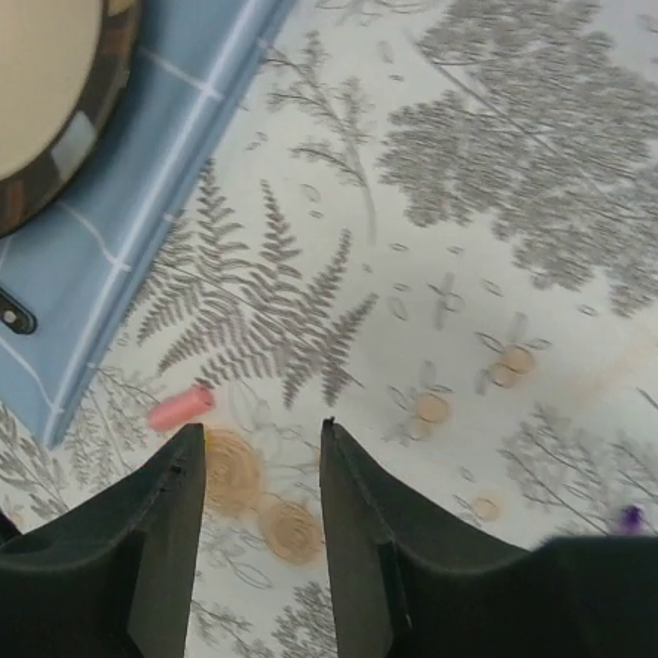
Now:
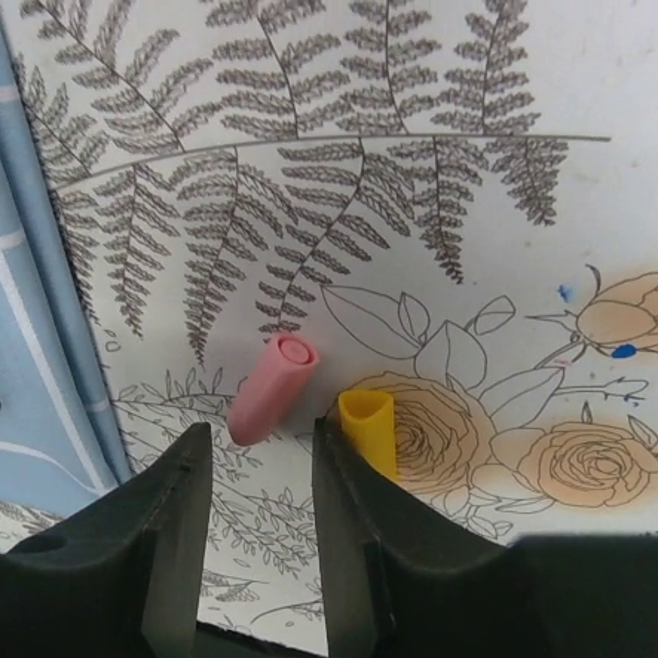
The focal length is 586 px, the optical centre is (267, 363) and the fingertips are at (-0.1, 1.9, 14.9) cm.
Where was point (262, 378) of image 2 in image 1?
[180, 401]
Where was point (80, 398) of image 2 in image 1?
[87, 356]
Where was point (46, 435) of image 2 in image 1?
[47, 363]
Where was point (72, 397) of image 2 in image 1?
[85, 353]
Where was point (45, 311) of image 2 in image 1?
[110, 306]
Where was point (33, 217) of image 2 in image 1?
[139, 265]
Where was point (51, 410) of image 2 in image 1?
[67, 352]
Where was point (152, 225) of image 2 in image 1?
[185, 304]
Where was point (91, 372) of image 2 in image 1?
[101, 347]
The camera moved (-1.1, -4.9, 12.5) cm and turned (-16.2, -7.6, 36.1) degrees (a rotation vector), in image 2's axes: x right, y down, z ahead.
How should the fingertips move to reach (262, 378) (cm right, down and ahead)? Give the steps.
Match in image 1: (180, 401)
Lens distortion: small
Without the rotation = (180, 401) rotated by (16.2, 7.6, -36.1) degrees = (241, 265)
Parallax in y = 265 - 378 = -113 px
Pixels from centre = 265 - 363 = -98 px
Depth = (focal length * move down - pixels from centre * move ahead) / parallax = (586 * (-4.9) - (-98) * 12.5) / (-113) = (-2871.4 - (-1225)) / (-113) = -1646.4 / (-113) = 14.6 cm
Right of the camera = (x - centre x) * depth / focal length = (262 - 267) * 14.6 / 586 = -0.1 cm
Down from the camera = (y - centre y) * depth / focal length = (378 - 363) * 14.6 / 586 = 0.4 cm
From the fingertips = (right, down, depth) - fingertips = (-0.1, 0.4, 14.6) - (-0.1, 1.9, 14.9) = (0.0, -1.5, -0.3) cm
Between the fingers? maybe
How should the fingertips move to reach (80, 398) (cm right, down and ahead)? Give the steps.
Match in image 1: (87, 356)
Lens distortion: small
Without the rotation = (87, 356) rotated by (16.2, 7.6, -36.1) degrees = (142, 284)
Parallax in y = 284 - 398 = -114 px
Pixels from centre = 284 - 363 = -79 px
Depth = (focal length * move down - pixels from centre * move ahead) / parallax = (586 * (-4.9) - (-79) * 12.5) / (-114) = (-2871.4 - (-987.5)) / (-114) = -1883.9 / (-114) = 16.5 cm
Right of the camera = (x - centre x) * depth / focal length = (80 - 267) * 16.5 / 586 = -5.3 cm
Down from the camera = (y - centre y) * depth / focal length = (398 - 363) * 16.5 / 586 = 1.0 cm
From the fingertips = (right, down, depth) - fingertips = (-5.3, 1.0, 16.5) - (-0.1, 1.9, 14.9) = (-5.2, -0.9, 1.6) cm
Between the fingers? no
